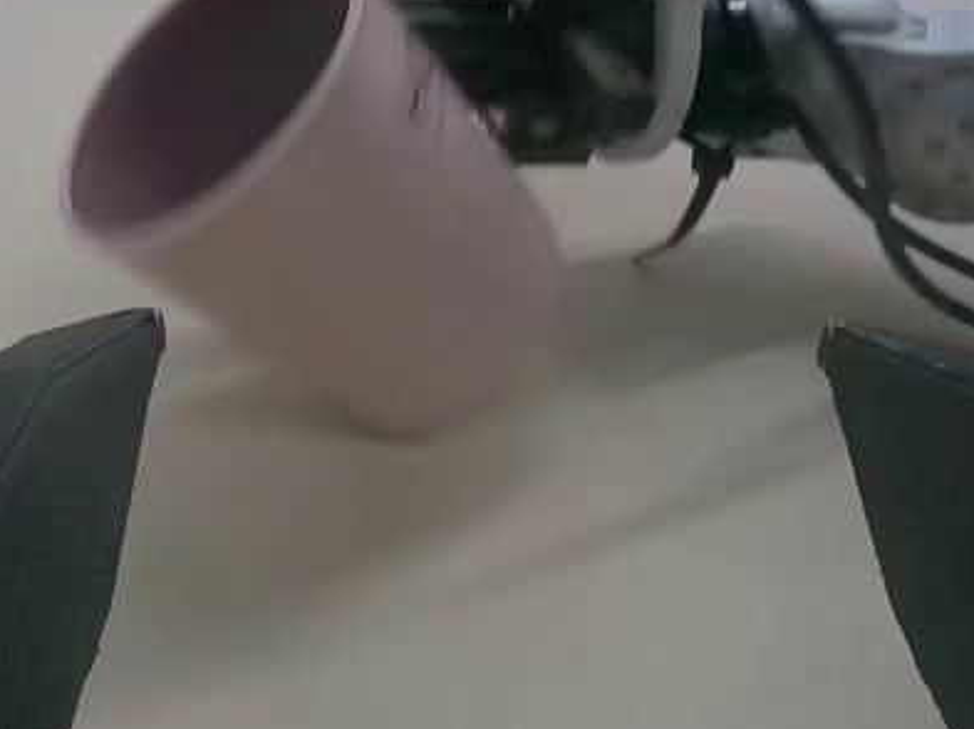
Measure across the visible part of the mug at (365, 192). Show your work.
Real span ≈ 12.2 cm
Opposite edges: (137, 35), (549, 319)
Apparent span = √((549 − 137)² + (319 − 35)²) = 500 px
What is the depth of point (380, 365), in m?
0.23
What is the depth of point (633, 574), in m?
0.23
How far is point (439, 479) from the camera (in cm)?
25.1
